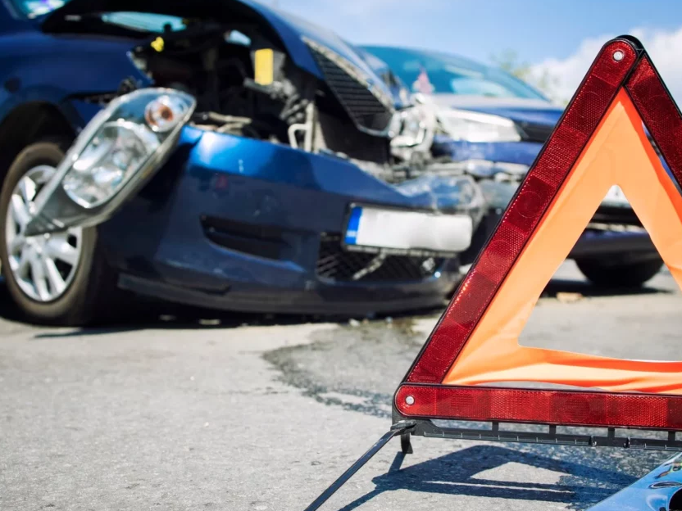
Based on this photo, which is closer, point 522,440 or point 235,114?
point 522,440

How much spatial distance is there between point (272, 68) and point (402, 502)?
111 inches

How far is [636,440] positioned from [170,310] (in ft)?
11.1

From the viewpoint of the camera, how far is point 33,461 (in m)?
2.17

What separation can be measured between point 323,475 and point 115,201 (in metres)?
1.89

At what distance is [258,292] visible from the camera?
4.00 meters

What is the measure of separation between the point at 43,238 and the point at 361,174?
1.45 meters

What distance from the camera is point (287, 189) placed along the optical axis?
12.8 feet

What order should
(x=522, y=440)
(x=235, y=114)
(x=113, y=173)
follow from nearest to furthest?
1. (x=522, y=440)
2. (x=113, y=173)
3. (x=235, y=114)

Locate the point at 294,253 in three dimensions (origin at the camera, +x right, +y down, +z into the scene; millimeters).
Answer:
(-202, -9, 3999)

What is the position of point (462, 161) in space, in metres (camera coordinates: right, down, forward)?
(0.70, -0.54, 5.30)

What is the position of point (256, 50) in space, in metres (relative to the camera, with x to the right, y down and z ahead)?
(-0.40, -0.97, 4.34)

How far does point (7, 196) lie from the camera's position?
14.0ft

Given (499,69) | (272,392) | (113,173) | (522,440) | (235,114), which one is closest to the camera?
(522,440)

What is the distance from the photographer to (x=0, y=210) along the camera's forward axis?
430 cm

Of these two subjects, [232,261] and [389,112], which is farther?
[389,112]

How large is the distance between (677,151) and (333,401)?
1.35 metres

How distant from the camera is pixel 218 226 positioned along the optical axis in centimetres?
391

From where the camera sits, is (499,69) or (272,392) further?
(499,69)

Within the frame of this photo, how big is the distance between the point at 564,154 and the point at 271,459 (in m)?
0.99

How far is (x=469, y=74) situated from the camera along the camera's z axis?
7194mm

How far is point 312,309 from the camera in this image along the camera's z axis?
13.8ft

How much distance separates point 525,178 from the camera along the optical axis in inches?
77.6
